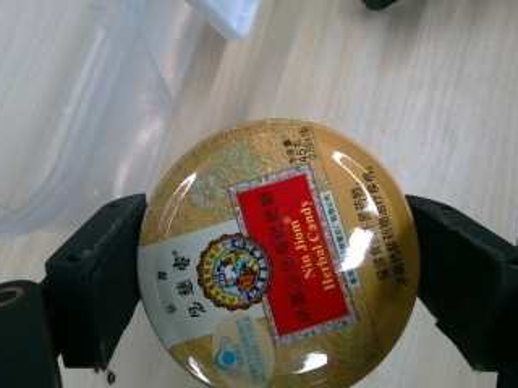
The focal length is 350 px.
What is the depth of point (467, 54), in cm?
23.7
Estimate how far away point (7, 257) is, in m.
0.21
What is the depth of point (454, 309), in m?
0.08
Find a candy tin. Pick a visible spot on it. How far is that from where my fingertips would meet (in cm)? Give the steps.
Where the fingertips would meet: at (272, 217), depth ≈ 11.4 cm
Candy tin: at (279, 248), depth ≈ 8.1 cm
Ahead = object depth - fingertip depth = 8.1 - 11.4 = -3.3 cm
Right of the fingertips ≈ -0.1 cm
Down from the fingertips ≈ 0.5 cm
Distance = √(ahead² + right² + down²) = √((-3.3)² + (-0.1)² + 0.5²) = 3.3 cm
